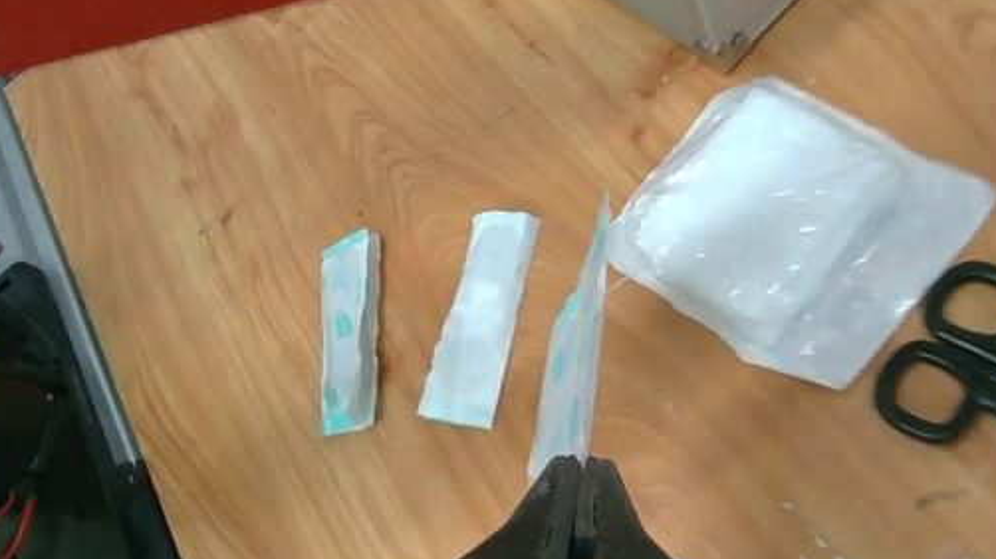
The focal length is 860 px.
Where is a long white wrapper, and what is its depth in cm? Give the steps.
Position in the image: (469, 353)
Opposite edges: (454, 423), (506, 213)
Span in pixels = √((506 − 454)² + (423 − 213)²) = 216 px
Real span ≈ 8.8 cm
Distance = focal length × real span / span in pixels = 860 × 8.8 / 216 = 35.0 cm
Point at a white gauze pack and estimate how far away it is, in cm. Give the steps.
Position in the image: (790, 228)
Opposite edges: (682, 140), (911, 304)
Span in pixels = √((911 − 682)² + (304 − 140)²) = 282 px
Real span ≈ 10.1 cm
Distance = focal length × real span / span in pixels = 860 × 10.1 / 282 = 30.8 cm
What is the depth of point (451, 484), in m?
0.320
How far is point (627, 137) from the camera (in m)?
0.345
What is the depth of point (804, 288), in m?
0.289
